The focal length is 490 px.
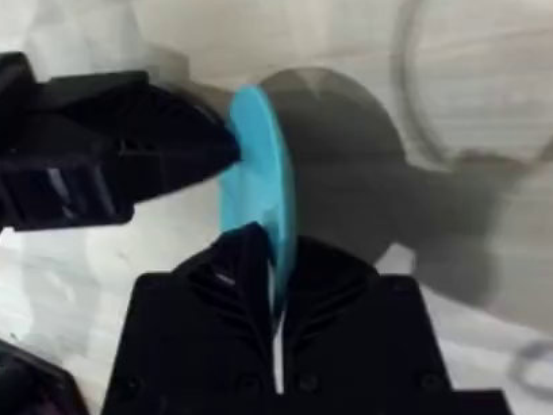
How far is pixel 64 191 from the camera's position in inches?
7.91

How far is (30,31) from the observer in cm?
32.1

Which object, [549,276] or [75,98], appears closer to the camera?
[549,276]

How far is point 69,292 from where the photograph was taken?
45.5 centimetres

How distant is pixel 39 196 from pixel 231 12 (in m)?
0.12

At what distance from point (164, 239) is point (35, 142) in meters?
0.14

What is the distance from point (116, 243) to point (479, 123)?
0.903ft

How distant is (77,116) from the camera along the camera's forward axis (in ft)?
0.75

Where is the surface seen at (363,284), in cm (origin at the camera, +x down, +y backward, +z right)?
(2.3, -14.6, 2.6)

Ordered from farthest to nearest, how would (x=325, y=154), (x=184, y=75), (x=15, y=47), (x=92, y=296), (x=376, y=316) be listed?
1. (x=92, y=296)
2. (x=15, y=47)
3. (x=184, y=75)
4. (x=325, y=154)
5. (x=376, y=316)

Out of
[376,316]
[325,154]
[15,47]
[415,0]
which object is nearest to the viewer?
[376,316]

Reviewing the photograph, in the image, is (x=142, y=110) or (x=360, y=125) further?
(x=142, y=110)

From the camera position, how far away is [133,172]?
20.8cm

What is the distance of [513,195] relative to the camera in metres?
0.19

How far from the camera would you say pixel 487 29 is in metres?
0.17

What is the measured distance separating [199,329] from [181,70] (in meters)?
0.17

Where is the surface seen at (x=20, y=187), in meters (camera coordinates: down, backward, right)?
(-0.008, -0.200, -0.104)

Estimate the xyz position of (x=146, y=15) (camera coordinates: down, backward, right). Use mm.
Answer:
(-99, -255, -67)

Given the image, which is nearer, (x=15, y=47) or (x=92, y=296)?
(x=15, y=47)

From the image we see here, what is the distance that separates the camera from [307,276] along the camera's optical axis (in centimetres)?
15.8

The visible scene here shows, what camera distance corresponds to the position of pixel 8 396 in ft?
1.79

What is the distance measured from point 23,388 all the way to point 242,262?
52.2cm

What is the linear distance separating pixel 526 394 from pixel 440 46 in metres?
0.15
